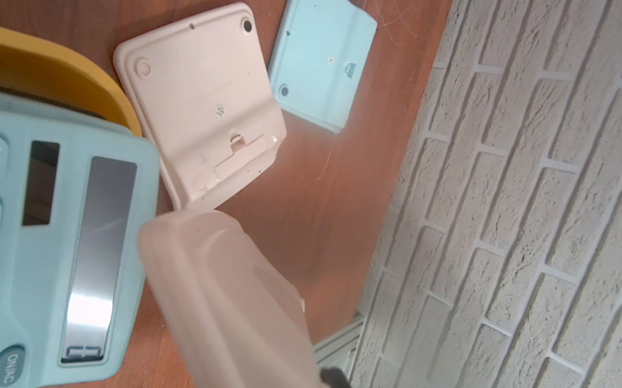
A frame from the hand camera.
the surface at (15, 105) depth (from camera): 11.6cm
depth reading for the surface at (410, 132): 63.1cm
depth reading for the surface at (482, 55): 61.7cm
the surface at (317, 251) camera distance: 50.4cm
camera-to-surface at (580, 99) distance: 54.6cm
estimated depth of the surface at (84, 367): 15.7cm
